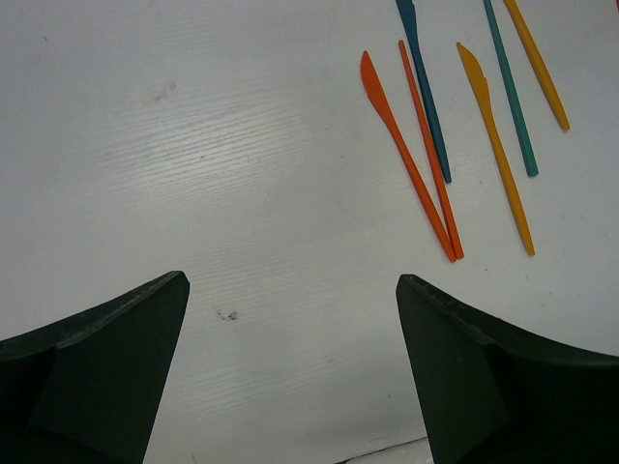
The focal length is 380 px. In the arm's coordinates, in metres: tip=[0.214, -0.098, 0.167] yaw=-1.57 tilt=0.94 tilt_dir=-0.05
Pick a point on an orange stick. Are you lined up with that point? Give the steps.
Orange stick: at (430, 150)
Going straight down, the gripper lands at: (285, 270)
Offset right in the picture ≈ 0.117 m
Offset up in the picture ≈ 0.098 m
Picture right, in the arm's axes = (cos(yaw), sin(yaw)) = (cos(-1.57), sin(-1.57)) = (0.001, -1.000)
Picture up, in the arm's axes = (-sin(yaw), cos(yaw)) = (1.000, 0.001)
Move = offset right × picture right + offset up × picture up = 0.117 × (0.001, -1.000) + 0.098 × (1.000, 0.001) = (0.098, -0.117) m
New position = tip + move = (0.214, -0.098) + (0.098, -0.117) = (0.312, -0.215) m
Distance to move = √(0.098² + (-0.117)²) = 0.153 m
Lined up (within 0.02 m)? 0.153 ≥ 0.02, so no
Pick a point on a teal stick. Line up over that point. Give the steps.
Teal stick: at (510, 87)
Going straight down, the gripper lands at: (285, 270)
Offset right in the picture ≈ 0.185 m
Offset up in the picture ≈ 0.152 m
Picture right, in the arm's axes = (cos(yaw), sin(yaw)) = (cos(-1.57), sin(-1.57)) = (0.001, -1.000)
Picture up, in the arm's axes = (-sin(yaw), cos(yaw)) = (1.000, 0.001)
Move = offset right × picture right + offset up × picture up = 0.185 × (0.001, -1.000) + 0.152 × (1.000, 0.001) = (0.152, -0.185) m
New position = tip + move = (0.214, -0.098) + (0.152, -0.185) = (0.366, -0.283) m
Distance to move = √(0.152² + (-0.185)²) = 0.239 m
Lined up already (within 0.02 m)? 0.239 ≥ 0.02, so no
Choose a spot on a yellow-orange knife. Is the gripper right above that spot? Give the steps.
Yellow-orange knife: at (478, 81)
Going straight down, the gripper lands at: (285, 270)
Offset right in the picture ≈ 0.159 m
Offset up in the picture ≈ 0.157 m
Picture right, in the arm's axes = (cos(yaw), sin(yaw)) = (cos(-1.57), sin(-1.57)) = (0.001, -1.000)
Picture up, in the arm's axes = (-sin(yaw), cos(yaw)) = (1.000, 0.001)
Move = offset right × picture right + offset up × picture up = 0.159 × (0.001, -1.000) + 0.157 × (1.000, 0.001) = (0.157, -0.159) m
New position = tip + move = (0.214, -0.098) + (0.157, -0.159) = (0.371, -0.257) m
Distance to move = √(0.157² + (-0.159)²) = 0.223 m
Lined up (within 0.02 m)? 0.223 ≥ 0.02, so no
